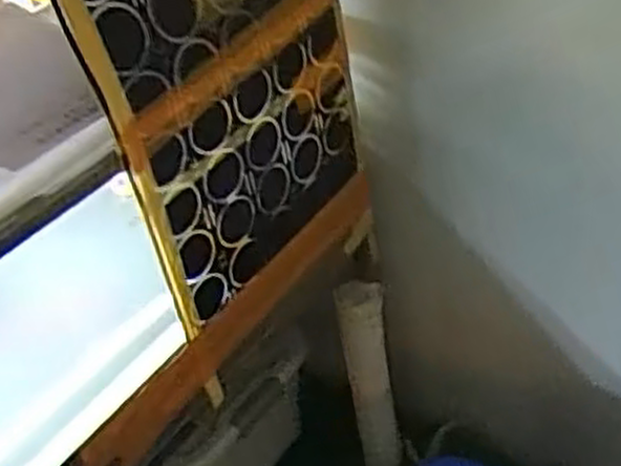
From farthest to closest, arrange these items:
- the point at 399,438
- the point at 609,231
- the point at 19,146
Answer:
the point at 399,438 > the point at 609,231 > the point at 19,146

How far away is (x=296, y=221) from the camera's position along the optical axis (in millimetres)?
1132

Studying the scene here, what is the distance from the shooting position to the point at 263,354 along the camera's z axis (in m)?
1.450

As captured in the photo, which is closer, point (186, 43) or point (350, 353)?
point (186, 43)

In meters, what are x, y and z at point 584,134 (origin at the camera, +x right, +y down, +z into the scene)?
(0.422, -0.153, 1.212)

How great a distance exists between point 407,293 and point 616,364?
1.348ft

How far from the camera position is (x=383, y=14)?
109.8 centimetres

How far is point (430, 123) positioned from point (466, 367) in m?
0.542

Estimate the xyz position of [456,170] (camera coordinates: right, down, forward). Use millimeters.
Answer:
(239, -102, 1310)

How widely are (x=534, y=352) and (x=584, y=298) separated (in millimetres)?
156

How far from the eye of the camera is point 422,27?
3.628ft

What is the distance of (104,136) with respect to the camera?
2.819ft

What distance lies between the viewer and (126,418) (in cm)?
97.4

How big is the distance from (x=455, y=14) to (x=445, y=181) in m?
0.327

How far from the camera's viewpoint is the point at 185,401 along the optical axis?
1059mm

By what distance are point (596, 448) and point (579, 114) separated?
0.673 m

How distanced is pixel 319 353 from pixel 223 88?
0.779m

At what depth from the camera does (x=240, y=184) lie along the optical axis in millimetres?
1023

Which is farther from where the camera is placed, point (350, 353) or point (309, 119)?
point (350, 353)

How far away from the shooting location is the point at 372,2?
1084mm

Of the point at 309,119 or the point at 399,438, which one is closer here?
the point at 309,119

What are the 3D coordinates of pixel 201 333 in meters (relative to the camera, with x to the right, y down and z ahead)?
(-0.131, 0.126, 1.040)

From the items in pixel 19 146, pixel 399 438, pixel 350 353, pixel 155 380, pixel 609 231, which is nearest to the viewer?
pixel 19 146
